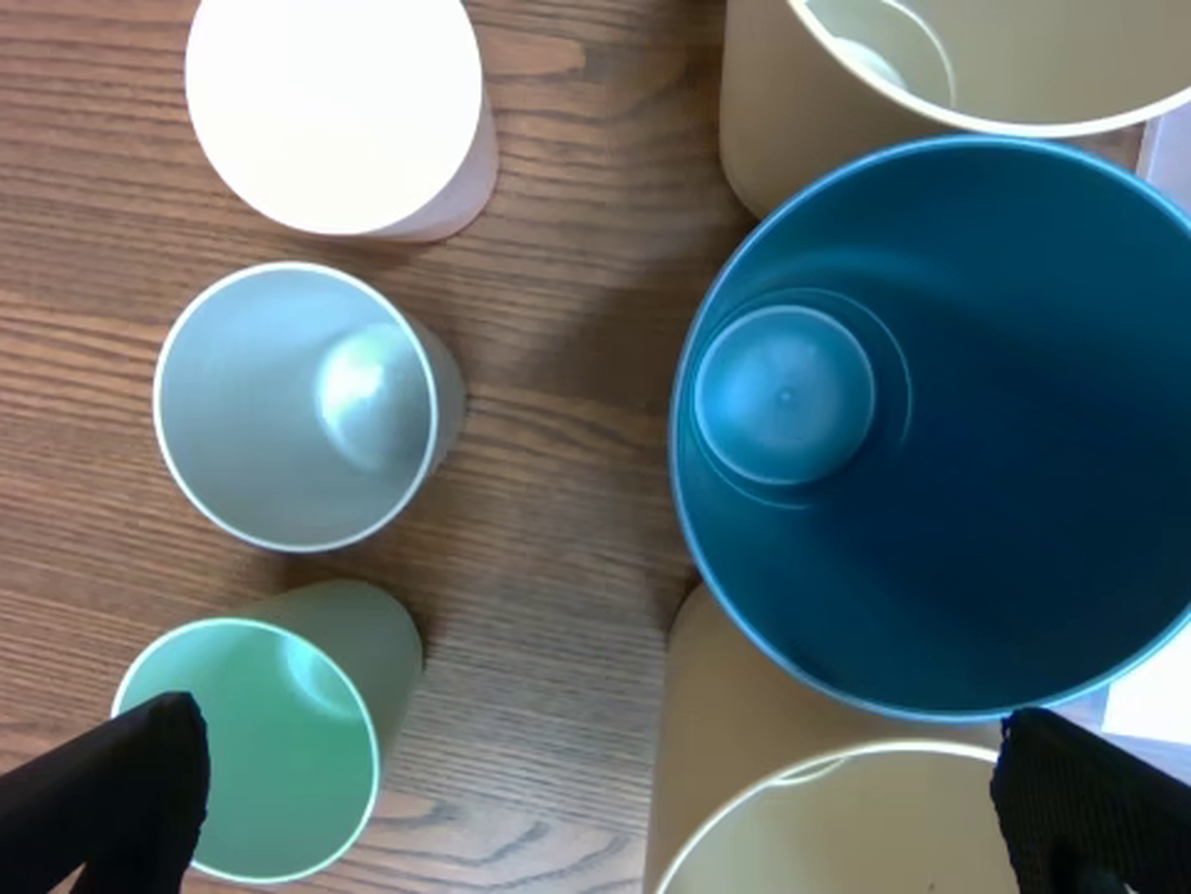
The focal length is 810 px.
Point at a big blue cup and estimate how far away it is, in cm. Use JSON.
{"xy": [971, 408], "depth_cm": 21.5}
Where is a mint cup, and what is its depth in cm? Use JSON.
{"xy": [298, 671], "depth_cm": 30.4}
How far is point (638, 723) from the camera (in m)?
0.302
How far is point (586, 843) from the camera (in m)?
0.307
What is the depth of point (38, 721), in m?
0.315
